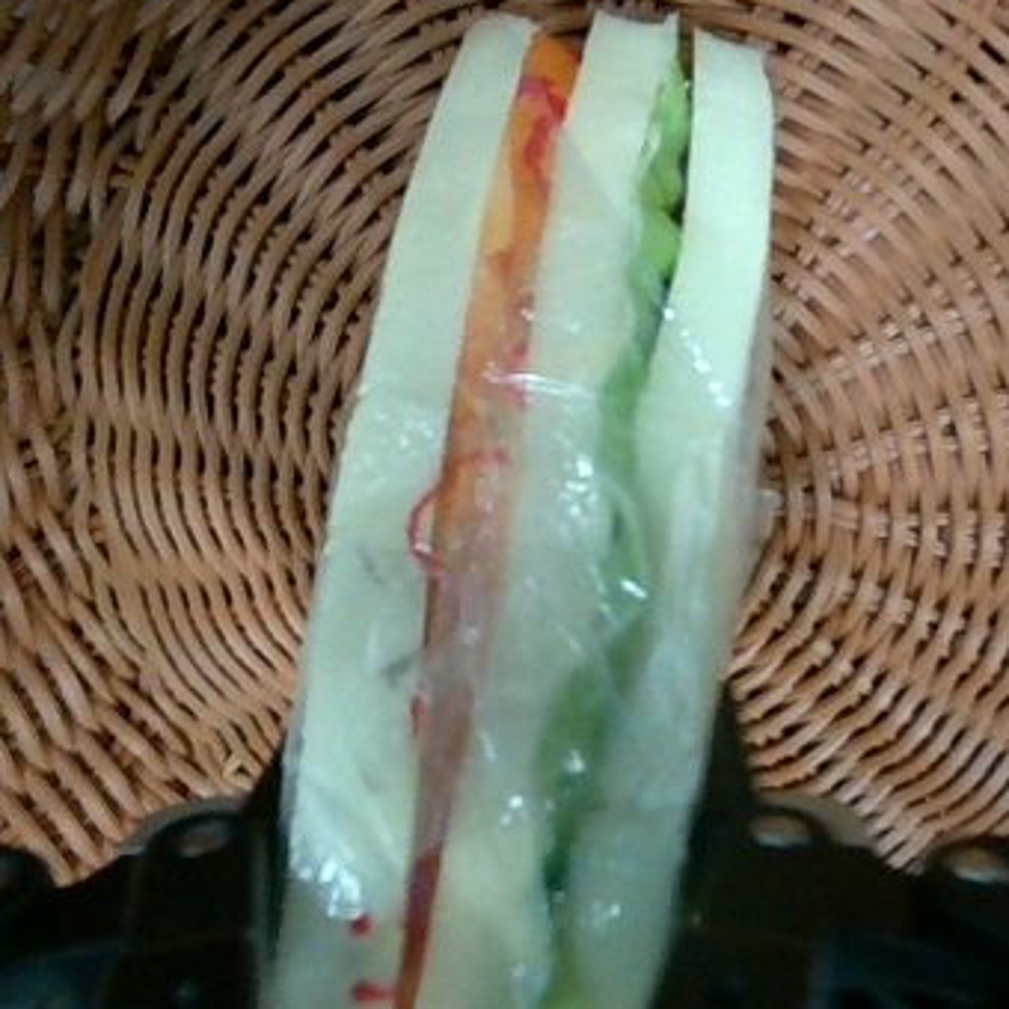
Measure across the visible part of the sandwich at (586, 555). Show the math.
Real size ≈ 5.0 cm
Endpoints: (331, 508), (742, 585)
Apparent size = √((742 − 331)² + (585 − 508)²) = 418 px
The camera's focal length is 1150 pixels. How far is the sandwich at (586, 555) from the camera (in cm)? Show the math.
Distance from the camera = focal length × real size ÷ apparent size = 1150 × 5.0 ÷ 418 = 13.8 cm
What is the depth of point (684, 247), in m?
0.155
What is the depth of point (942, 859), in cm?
11.1
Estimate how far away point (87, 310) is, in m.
0.213
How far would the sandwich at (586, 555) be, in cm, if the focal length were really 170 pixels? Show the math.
Distance from the camera = focal length × real size ÷ apparent size = 170 × 5.0 ÷ 418 = 2.0 cm
